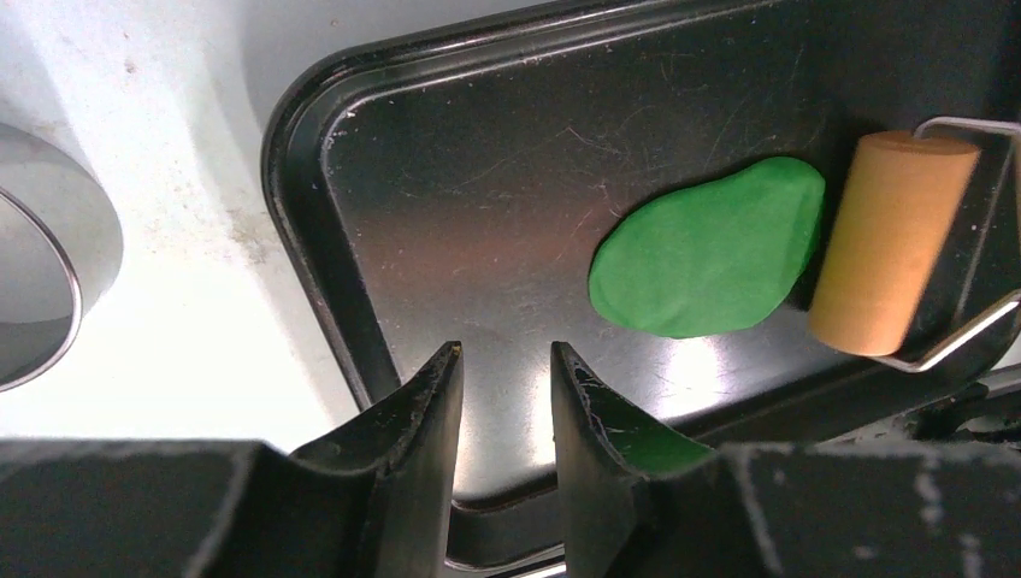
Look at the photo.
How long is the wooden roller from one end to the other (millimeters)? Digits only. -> 97
